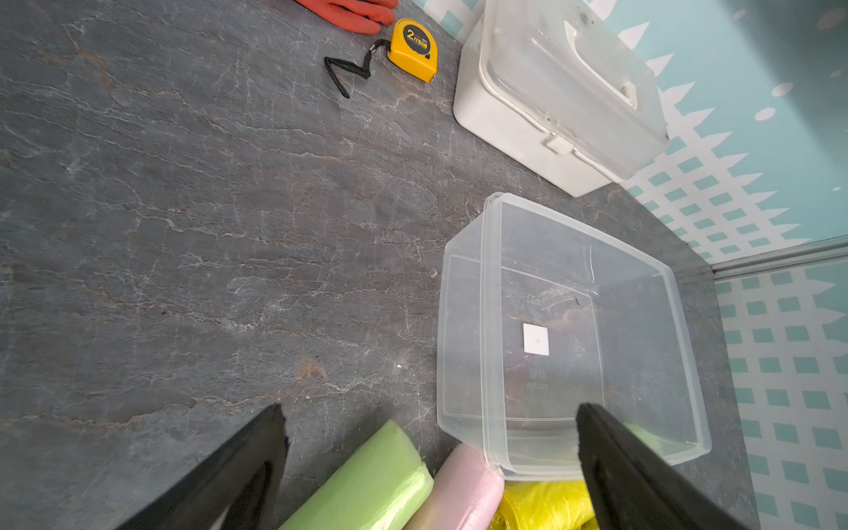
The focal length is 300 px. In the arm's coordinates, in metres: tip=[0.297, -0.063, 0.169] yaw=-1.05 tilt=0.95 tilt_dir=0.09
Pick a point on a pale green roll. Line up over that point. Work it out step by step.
Pale green roll: pixel (372, 495)
Going straight down, the gripper lands at: (322, 399)
Error right in the image ≈ 0.031 m
Error up in the image ≈ -0.054 m
Image right, in the arm's axes = (cos(yaw), sin(yaw)) = (cos(-1.05), sin(-1.05)) = (0.498, -0.867)
Image up, in the arm's axes = (-sin(yaw), cos(yaw)) = (0.867, 0.498)
Move = error right × image right + error up × image up = 0.031 × (0.498, -0.867) + (-0.054) × (0.867, 0.498) = (-0.031, -0.054) m
Target = tip + move = (0.297, -0.063) + (-0.031, -0.054) = (0.266, -0.117) m
Distance to move = √((-0.031)² + (-0.054)²) = 0.062 m
Lined up already (within 0.02 m)? 0.062 ≥ 0.02, so no
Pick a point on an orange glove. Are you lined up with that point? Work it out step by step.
Orange glove: pixel (357, 23)
Going straight down, the gripper lands at: (322, 399)
Error right in the image ≈ -0.010 m (measured parallel to the ground, though from here the point appears right of the landing spot)
Error up in the image ≈ 0.358 m
Image right, in the arm's axes = (cos(yaw), sin(yaw)) = (cos(-1.05), sin(-1.05)) = (0.498, -0.867)
Image up, in the arm's axes = (-sin(yaw), cos(yaw)) = (0.867, 0.498)
Move = error right × image right + error up × image up = -0.010 × (0.498, -0.867) + 0.358 × (0.867, 0.498) = (0.305, 0.187) m
Target = tip + move = (0.297, -0.063) + (0.305, 0.187) = (0.602, 0.124) m
Distance to move = √(0.305² + 0.187²) = 0.358 m
Lined up (within 0.02 m)? 0.358 ≥ 0.02, so no
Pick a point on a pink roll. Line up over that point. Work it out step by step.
Pink roll: pixel (460, 505)
Going straight down, the gripper lands at: (322, 399)
Error right in the image ≈ 0.097 m
Error up in the image ≈ -0.067 m
Image right, in the arm's axes = (cos(yaw), sin(yaw)) = (cos(-1.05), sin(-1.05)) = (0.498, -0.867)
Image up, in the arm's axes = (-sin(yaw), cos(yaw)) = (0.867, 0.498)
Move = error right × image right + error up × image up = 0.097 × (0.498, -0.867) + (-0.067) × (0.867, 0.498) = (-0.010, -0.117) m
Target = tip + move = (0.297, -0.063) + (-0.010, -0.117) = (0.287, -0.180) m
Distance to move = √((-0.010)² + (-0.117)²) = 0.117 m
Lined up already (within 0.02 m)? 0.117 ≥ 0.02, so no
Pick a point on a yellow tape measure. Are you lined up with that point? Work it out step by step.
Yellow tape measure: pixel (413, 52)
Going straight down, the gripper lands at: (322, 399)
Error right in the image ≈ 0.053 m
Error up in the image ≈ 0.339 m
Image right, in the arm's axes = (cos(yaw), sin(yaw)) = (cos(-1.05), sin(-1.05)) = (0.498, -0.867)
Image up, in the arm's axes = (-sin(yaw), cos(yaw)) = (0.867, 0.498)
Move = error right × image right + error up × image up = 0.053 × (0.498, -0.867) + 0.339 × (0.867, 0.498) = (0.320, 0.123) m
Target = tip + move = (0.297, -0.063) + (0.320, 0.123) = (0.617, 0.060) m
Distance to move = √(0.320² + 0.123²) = 0.343 m
Lined up (within 0.02 m)? 0.343 ≥ 0.02, so no
